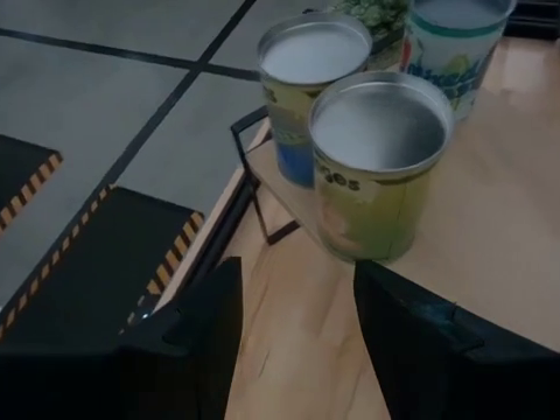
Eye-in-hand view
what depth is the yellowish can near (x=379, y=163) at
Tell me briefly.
0.167 meters or so.
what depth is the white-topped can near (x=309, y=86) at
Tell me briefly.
0.202 meters or so.
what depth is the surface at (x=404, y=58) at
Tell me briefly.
0.280 meters or so.
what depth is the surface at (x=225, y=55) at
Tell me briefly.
2.082 meters or so.
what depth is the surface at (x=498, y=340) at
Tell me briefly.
0.062 meters or so.
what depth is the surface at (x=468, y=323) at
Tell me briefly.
0.068 meters or so.
